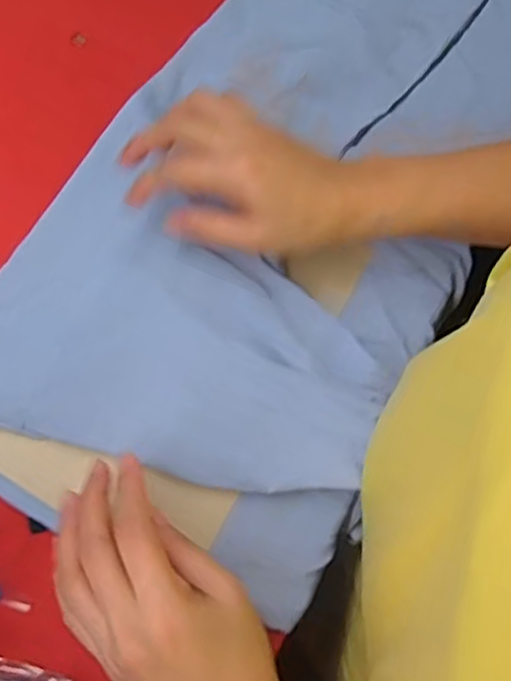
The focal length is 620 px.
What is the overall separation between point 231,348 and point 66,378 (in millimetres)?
104

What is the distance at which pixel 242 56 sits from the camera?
1.438 feet

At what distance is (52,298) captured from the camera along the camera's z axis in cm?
37.7

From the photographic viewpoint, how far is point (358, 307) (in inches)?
16.57

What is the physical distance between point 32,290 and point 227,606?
0.21m

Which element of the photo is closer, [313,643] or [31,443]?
[31,443]

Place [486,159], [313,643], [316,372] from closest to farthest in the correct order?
[486,159], [316,372], [313,643]

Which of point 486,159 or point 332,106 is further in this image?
point 332,106

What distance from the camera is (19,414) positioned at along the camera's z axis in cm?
36.6

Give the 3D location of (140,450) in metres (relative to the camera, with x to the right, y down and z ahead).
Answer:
(-0.070, 0.065, 0.370)

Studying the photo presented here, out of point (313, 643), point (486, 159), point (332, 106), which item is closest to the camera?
point (486, 159)

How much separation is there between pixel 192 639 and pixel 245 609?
40 millimetres

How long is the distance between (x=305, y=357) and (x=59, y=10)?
1.038 ft

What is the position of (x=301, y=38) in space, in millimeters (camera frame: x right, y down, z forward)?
(32, -221, 446)

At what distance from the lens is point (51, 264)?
0.38 metres

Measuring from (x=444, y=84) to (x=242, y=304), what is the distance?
0.24 m

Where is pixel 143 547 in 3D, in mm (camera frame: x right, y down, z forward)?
(-53, 96, 293)

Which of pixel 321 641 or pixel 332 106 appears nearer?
pixel 332 106

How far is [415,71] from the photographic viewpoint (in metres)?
0.46

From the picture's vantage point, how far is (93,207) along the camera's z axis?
38.5cm

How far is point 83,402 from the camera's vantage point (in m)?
0.37

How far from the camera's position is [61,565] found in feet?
1.03

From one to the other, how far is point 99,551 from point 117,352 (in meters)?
0.13
